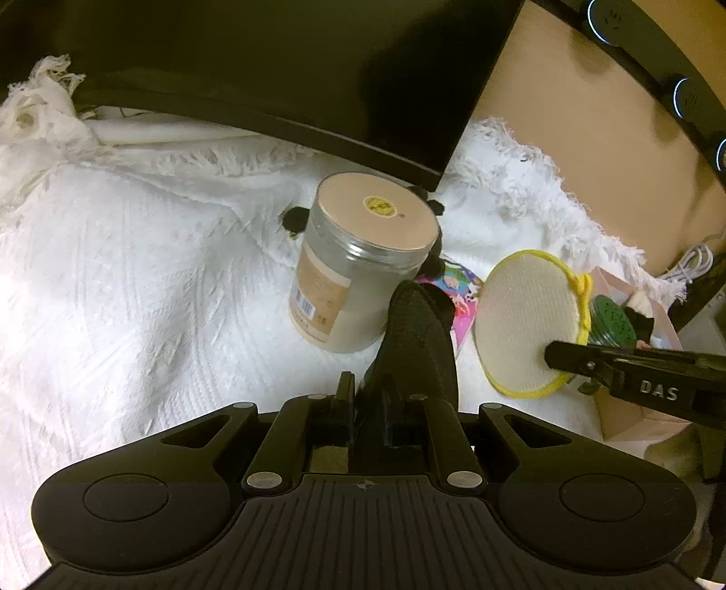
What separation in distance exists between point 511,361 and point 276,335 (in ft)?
0.57

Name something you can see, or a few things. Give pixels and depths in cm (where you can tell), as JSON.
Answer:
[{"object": "tan-lidded jar", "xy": [359, 263], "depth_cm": 17.4}, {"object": "wooden wall", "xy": [590, 118], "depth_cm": 28.8}, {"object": "dark monitor", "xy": [272, 68], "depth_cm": 19.3}, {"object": "tissue pack", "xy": [454, 295]}, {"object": "white blanket", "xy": [136, 282], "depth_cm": 17.0}]

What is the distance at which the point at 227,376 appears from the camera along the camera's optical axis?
19.5 centimetres

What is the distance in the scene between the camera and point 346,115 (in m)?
0.22

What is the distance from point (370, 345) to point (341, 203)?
0.349 feet

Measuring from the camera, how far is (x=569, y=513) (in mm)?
46

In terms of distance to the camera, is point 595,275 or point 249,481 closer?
point 249,481

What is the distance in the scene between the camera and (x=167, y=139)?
0.24 metres

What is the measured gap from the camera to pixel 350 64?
19.0 centimetres

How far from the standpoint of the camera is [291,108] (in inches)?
8.51

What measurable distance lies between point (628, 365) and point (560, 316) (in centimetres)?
7.1

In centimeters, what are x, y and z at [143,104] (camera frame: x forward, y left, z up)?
(20.9, 18.9, 17.2)

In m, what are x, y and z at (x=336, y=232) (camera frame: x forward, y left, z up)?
(0.168, 0.014, 0.036)

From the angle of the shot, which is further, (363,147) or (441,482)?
(363,147)

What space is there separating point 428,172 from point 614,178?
30.2 cm

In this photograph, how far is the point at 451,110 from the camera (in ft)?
0.68

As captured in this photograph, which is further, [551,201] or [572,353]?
[551,201]

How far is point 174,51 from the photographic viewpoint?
0.18 metres
